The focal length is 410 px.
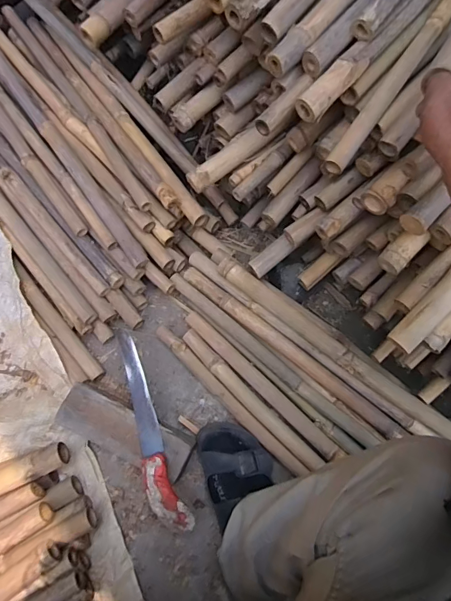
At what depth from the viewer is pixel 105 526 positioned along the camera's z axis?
70.3 cm

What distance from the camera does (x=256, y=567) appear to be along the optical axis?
56.4 cm

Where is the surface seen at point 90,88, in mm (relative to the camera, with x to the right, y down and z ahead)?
(-267, -420, 812)

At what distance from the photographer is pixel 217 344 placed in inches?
30.13

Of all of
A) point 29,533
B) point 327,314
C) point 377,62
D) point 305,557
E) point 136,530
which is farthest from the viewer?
point 327,314

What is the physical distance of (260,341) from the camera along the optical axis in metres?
0.745

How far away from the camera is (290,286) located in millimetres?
774

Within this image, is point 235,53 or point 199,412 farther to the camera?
point 199,412

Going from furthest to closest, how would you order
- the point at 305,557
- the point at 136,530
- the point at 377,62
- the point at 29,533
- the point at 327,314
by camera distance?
the point at 327,314, the point at 136,530, the point at 29,533, the point at 377,62, the point at 305,557

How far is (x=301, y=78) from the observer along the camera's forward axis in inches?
21.71

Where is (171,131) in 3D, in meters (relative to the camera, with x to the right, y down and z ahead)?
(-0.112, -0.352, 0.855)

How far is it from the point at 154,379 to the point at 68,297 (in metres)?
0.225

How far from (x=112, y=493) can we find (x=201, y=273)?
423 mm

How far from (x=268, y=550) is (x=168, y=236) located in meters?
0.535

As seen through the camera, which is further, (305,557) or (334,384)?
(334,384)

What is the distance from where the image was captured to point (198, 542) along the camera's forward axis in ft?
2.294

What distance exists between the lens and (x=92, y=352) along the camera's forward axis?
80.0 centimetres

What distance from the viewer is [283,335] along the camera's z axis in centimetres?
73.1

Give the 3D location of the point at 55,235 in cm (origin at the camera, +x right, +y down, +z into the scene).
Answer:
(-32.0, -12.3, 77.3)

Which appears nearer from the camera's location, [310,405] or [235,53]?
[235,53]

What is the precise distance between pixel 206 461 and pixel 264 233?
454 mm

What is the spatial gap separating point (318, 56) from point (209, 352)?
19.53 inches

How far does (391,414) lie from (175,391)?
15.17 inches
